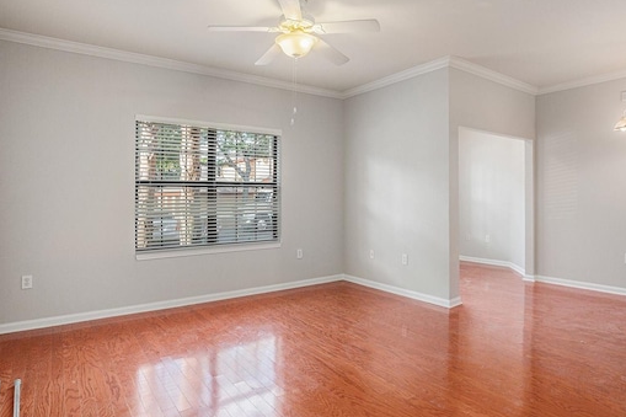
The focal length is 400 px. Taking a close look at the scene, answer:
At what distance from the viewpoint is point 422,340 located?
3.42 m

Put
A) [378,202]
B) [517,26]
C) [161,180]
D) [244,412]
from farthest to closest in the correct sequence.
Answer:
[378,202], [161,180], [517,26], [244,412]

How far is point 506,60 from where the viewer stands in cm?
426

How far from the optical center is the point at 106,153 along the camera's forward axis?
13.6 ft

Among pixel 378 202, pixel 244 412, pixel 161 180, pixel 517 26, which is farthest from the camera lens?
pixel 378 202

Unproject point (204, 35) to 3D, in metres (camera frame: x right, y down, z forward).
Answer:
(-1.00, -1.61, 3.71)

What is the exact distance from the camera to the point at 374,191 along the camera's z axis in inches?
210

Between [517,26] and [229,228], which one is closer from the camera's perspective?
[517,26]

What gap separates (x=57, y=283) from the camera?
155 inches

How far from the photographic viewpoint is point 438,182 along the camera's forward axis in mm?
4437

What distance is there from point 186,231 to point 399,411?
10.4 ft

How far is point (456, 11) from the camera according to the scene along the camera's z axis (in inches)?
123

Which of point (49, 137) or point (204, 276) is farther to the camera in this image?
point (204, 276)

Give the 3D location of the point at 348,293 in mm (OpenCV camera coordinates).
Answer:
(461, 1074, 5083)

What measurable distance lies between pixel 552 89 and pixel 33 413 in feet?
20.6

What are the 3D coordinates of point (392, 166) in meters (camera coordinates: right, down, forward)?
(1.03, -0.54, 5.03)

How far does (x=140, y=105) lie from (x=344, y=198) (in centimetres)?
292

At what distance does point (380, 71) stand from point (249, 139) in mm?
1829

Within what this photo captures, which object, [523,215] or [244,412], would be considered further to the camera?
[523,215]

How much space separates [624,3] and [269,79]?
3.64 m

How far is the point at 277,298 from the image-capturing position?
489 cm

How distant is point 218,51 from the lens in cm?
411

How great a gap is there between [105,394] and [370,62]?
3858mm
